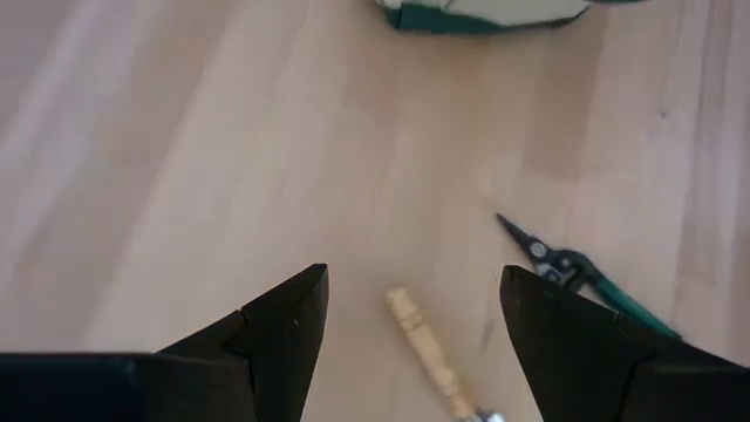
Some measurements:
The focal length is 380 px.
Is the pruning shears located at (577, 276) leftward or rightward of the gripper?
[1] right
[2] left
[1] right
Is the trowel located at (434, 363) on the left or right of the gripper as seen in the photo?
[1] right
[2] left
[1] right
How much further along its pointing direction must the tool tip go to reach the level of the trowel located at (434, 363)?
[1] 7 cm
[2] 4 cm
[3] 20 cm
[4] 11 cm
[4] 11 cm
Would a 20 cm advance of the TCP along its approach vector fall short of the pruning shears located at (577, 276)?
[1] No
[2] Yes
[1] No
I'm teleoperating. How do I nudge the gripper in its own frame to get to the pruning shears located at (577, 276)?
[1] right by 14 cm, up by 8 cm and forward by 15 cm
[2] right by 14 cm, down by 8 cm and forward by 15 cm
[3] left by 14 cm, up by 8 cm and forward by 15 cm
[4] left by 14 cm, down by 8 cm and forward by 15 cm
[2] right by 14 cm, down by 8 cm and forward by 15 cm
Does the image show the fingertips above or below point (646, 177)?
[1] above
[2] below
[2] below
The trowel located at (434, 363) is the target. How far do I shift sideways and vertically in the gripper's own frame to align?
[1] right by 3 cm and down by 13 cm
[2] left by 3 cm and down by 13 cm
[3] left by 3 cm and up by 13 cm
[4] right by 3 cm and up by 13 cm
[1] right by 3 cm and down by 13 cm
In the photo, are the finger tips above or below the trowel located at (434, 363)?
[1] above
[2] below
[1] above
